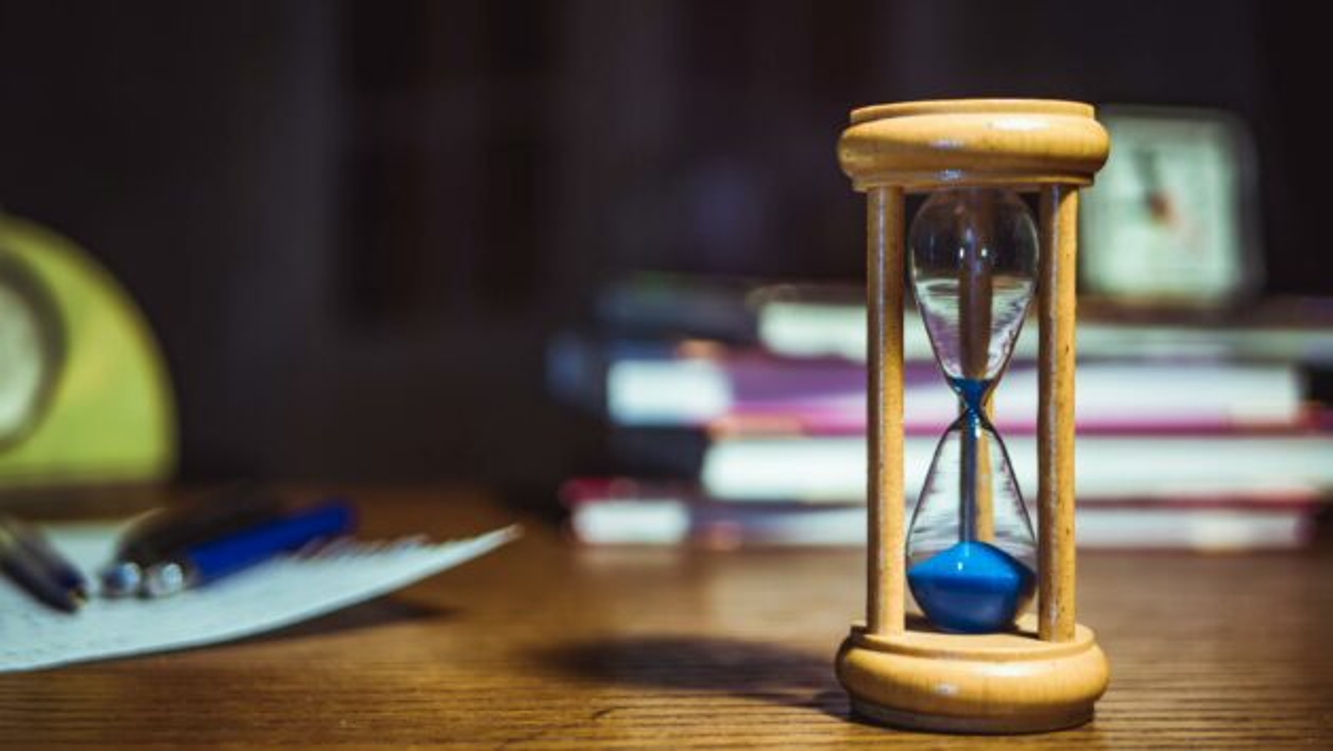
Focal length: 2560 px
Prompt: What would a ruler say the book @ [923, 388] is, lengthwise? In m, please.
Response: 0.210

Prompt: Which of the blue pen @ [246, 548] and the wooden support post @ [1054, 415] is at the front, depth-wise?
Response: wooden support post

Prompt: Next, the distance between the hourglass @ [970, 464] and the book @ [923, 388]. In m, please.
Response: 0.211

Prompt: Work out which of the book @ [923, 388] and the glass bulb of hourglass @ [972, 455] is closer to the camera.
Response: glass bulb of hourglass

